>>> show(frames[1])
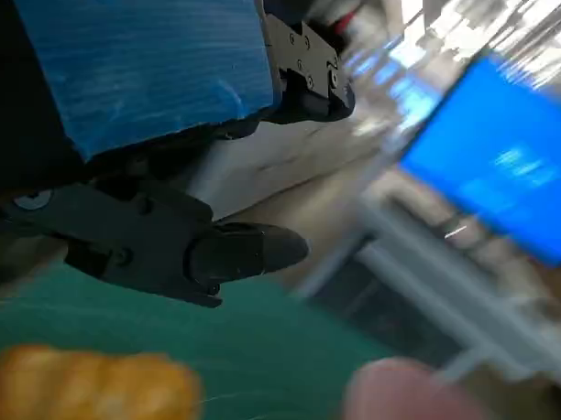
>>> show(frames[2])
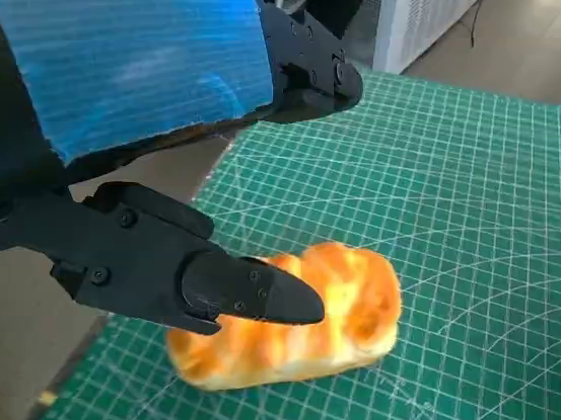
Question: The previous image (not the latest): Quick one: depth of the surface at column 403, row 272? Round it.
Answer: About 1.01 metres.

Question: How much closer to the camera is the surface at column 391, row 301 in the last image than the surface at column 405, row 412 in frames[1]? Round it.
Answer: 0.10 metres.

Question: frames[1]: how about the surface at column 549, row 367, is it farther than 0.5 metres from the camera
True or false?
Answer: True.

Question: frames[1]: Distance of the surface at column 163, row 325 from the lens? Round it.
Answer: About 0.31 metres.

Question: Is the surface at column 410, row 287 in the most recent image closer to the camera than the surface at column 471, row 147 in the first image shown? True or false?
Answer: True.

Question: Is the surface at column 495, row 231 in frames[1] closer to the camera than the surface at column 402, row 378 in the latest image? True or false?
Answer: False.

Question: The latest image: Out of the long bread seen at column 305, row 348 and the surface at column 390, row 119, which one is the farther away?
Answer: The surface at column 390, row 119.

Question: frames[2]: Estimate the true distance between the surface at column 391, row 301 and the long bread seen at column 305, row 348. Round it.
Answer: About 0.04 metres.

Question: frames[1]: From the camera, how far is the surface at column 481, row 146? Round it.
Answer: About 1.00 metres.

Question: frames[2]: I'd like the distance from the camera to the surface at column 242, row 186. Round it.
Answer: About 0.28 metres.

